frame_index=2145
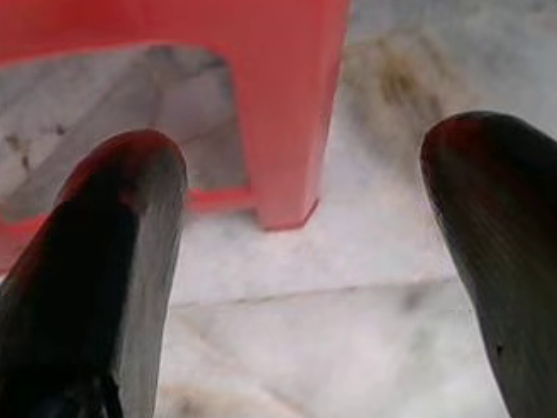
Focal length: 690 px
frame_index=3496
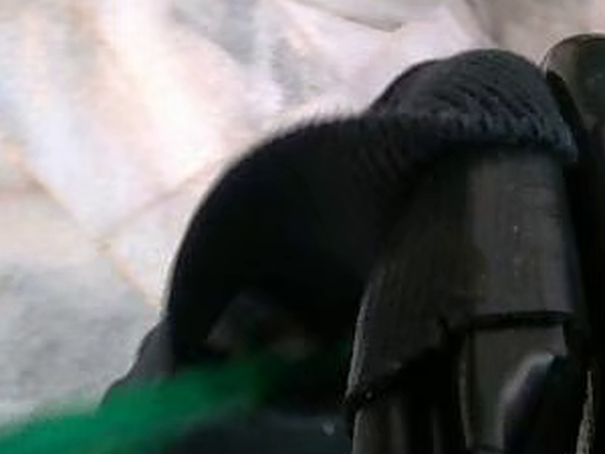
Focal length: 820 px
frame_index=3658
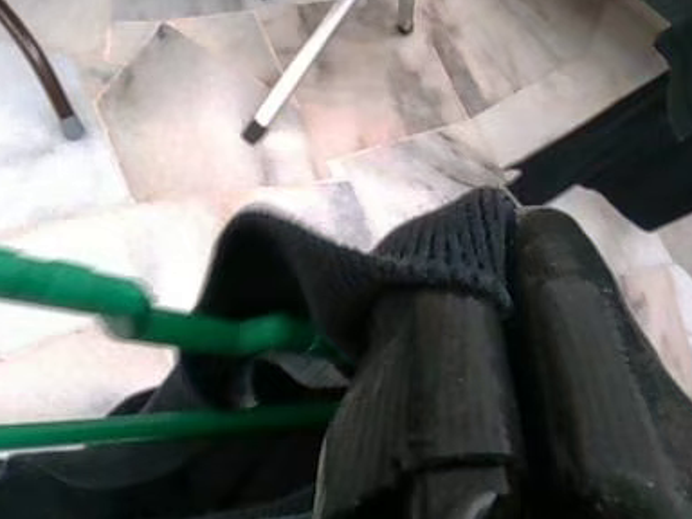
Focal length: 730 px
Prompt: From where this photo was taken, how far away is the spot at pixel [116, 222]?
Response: 90.7cm

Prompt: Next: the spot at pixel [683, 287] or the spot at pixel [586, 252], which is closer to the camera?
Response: the spot at pixel [586, 252]

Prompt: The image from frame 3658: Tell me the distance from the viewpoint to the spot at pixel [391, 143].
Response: 114.6cm

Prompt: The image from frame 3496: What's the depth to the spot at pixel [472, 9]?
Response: 105.3cm

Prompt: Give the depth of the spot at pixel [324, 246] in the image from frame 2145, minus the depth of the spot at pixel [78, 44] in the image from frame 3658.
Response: -34.6cm

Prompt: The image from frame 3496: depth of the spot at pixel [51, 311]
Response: 79.2cm

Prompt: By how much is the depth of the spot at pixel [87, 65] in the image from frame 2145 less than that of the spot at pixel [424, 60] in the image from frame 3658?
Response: 60.1cm

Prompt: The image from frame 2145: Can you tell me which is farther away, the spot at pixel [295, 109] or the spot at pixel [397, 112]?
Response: the spot at pixel [397, 112]

